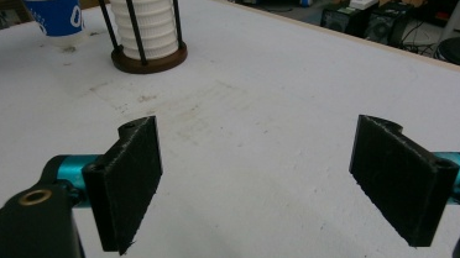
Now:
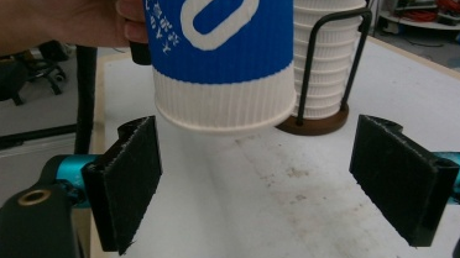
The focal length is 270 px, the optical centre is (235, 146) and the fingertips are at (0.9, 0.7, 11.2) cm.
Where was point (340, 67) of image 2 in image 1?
[163, 7]
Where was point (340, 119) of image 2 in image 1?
[179, 54]
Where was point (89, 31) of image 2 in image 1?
out of view
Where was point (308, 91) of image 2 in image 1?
[141, 34]
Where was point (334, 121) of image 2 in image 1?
[175, 57]
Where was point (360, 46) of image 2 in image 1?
out of view
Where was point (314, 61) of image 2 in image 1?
[136, 4]
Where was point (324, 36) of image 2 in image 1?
out of view
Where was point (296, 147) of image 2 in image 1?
[145, 82]
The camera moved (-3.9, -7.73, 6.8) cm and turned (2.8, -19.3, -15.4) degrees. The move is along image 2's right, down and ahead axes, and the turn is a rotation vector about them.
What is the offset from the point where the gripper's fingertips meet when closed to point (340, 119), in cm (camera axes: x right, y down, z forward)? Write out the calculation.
Same point in image 1: (179, 54)
Lens distortion: small
Without the rotation = (179, 54) rotated by (-2.8, 19.3, 15.4) degrees = (294, 69)
Disparity in y = 69 - 119 = -50 px
Pixels from centre = 69 - 146 = -77 px
Depth = (focal length × move down - pixels from centre × move ahead) / disparity = (270 × (-7.73) - (-77) × 6.8) / (-50) = (-2087.1 - (-523.6)) / (-50) = -1563.5 / (-50) = 31.3 cm
Right of the camera ≈ 12.4 cm
Down from the camera ≈ -3.2 cm
From the fingertips = (right, down, depth) - fingertips = (12.4, -3.2, 31.3) - (0.9, 0.7, 11.2) = (11.5, -3.9, 20.1) cm
Is that point where the fingertips would close? no
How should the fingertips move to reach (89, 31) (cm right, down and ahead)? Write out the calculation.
Same point in image 1: out of view, so can't triangulate
Estimated depth ≈ 20.6 cm
Right of the camera = (x - centre x) × depth / focal length = (89 - 235) × 20.6 / 270 = -11.1 cm
Down from the camera = (y - centre y) × depth / focal length = (31 - 146) × 20.6 / 270 = -8.8 cm
From the fingertips = (right, down, depth) - fingertips = (-11.1, -8.8, 20.6) - (0.9, 0.7, 11.2) = (-12.0, -9.5, 9.4) cm
Is that point where the fingertips would close? no
